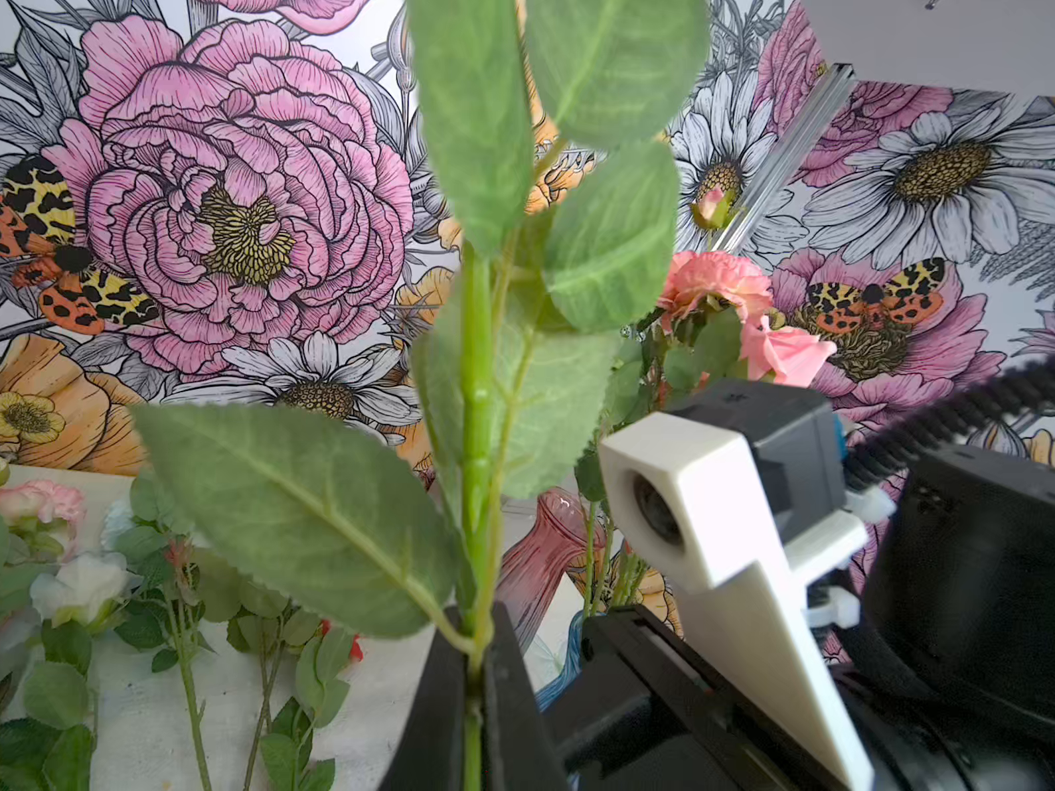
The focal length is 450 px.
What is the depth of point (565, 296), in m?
0.08
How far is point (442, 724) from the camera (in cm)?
6.5
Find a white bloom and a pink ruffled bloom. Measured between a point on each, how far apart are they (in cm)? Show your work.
White bloom: at (945, 189), depth: about 61.7 cm
Pink ruffled bloom: at (224, 158), depth: about 43.1 cm
Difference across the image: about 89.4 cm
Depth difference = 61.7 - 43.1 = 18.6 cm
Distance = sqrt(difference across the image^2 + depth difference^2) = sqrt(89.4^2 + 18.6^2) = 91.3 cm
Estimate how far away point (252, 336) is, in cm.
53.0
